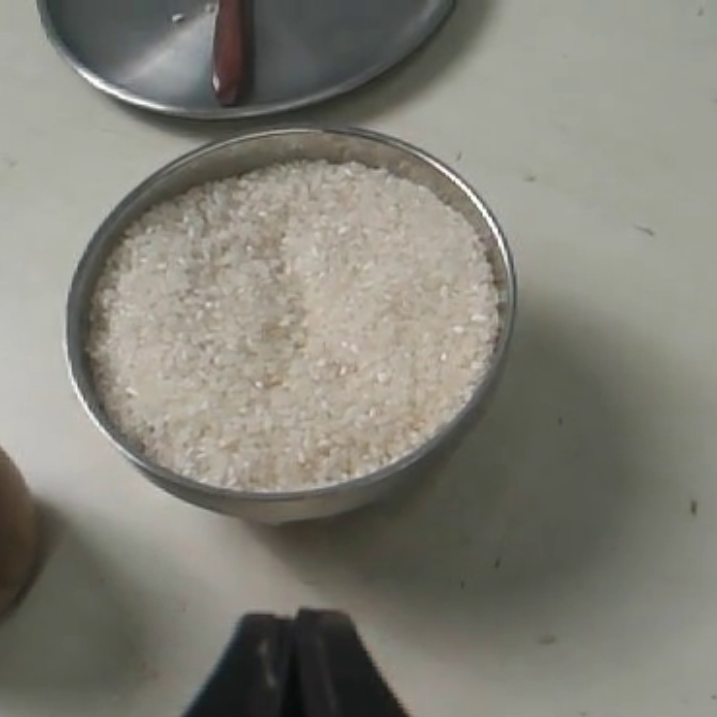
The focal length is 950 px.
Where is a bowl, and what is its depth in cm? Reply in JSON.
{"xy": [301, 144], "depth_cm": 32.6}
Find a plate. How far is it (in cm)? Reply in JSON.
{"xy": [142, 49], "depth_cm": 43.3}
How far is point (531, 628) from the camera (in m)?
0.298
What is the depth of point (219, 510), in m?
0.271
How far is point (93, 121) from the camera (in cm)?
42.5
